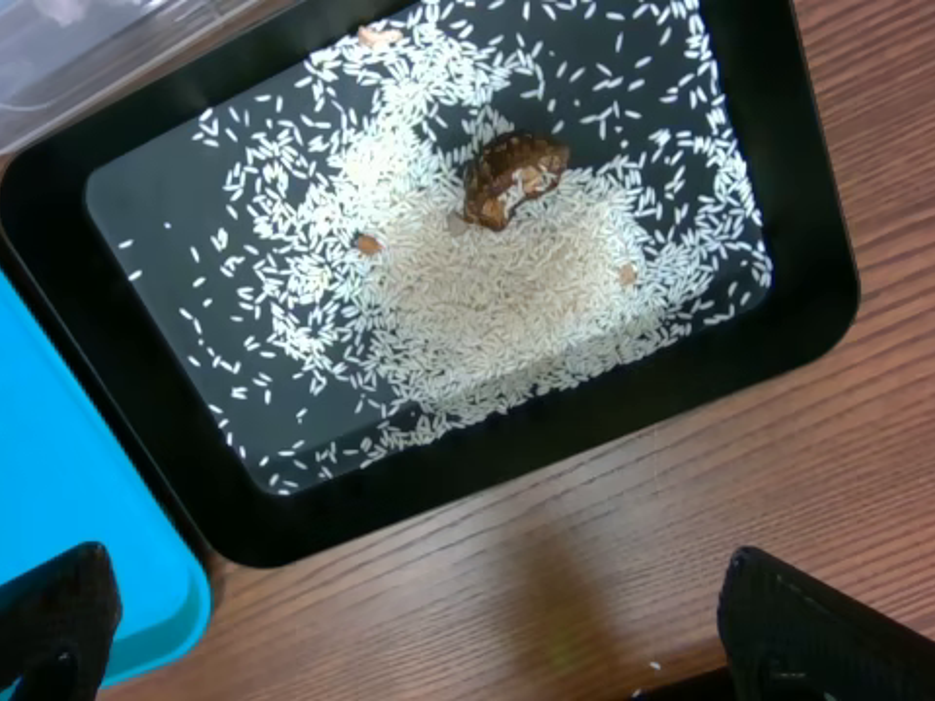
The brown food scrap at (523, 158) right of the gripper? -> Yes.
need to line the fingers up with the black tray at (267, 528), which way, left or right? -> Left.
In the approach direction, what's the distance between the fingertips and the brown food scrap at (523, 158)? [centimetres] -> ~16.6 cm.
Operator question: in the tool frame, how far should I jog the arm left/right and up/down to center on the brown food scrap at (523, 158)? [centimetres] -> Right 3.8 cm, up 3.8 cm.
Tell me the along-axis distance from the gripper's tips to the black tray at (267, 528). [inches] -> ~6.1 in.
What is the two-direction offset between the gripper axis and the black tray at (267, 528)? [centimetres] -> Left 6.8 cm, down 12.3 cm.
